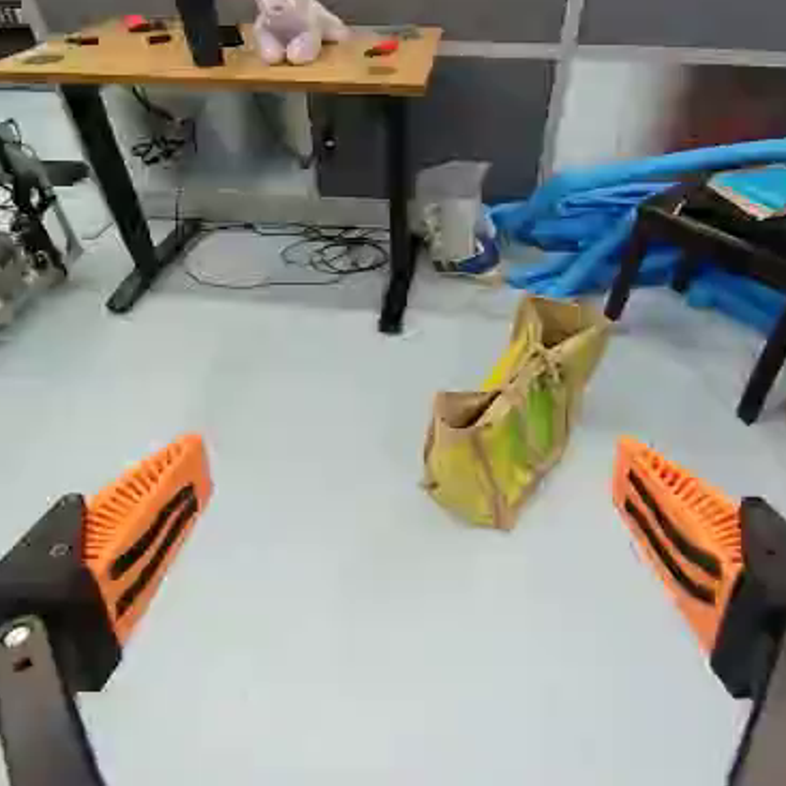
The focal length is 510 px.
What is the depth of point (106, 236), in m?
1.972
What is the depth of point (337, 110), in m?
1.751
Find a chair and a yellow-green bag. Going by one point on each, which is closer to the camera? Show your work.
Chair: at (733, 245), depth ≈ 114.0 cm
Yellow-green bag: at (500, 431), depth ≈ 99.1 cm
Depths: 99.1 < 114.0
Answer: yellow-green bag
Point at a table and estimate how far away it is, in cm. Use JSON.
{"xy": [121, 65], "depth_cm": 117.4}
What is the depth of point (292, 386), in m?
1.376
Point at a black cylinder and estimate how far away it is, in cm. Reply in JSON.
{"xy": [200, 26], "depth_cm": 111.8}
